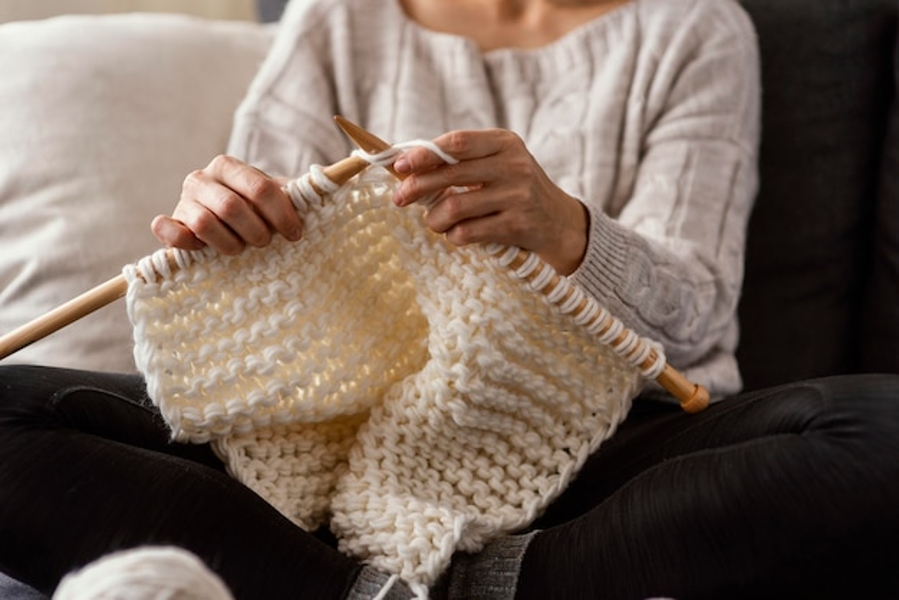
- the wooden knitting needle seen at column 665, row 376 range from camera: 106.4 cm
- depth at the sweater cuff seen at column 603, row 259: 109.3 cm
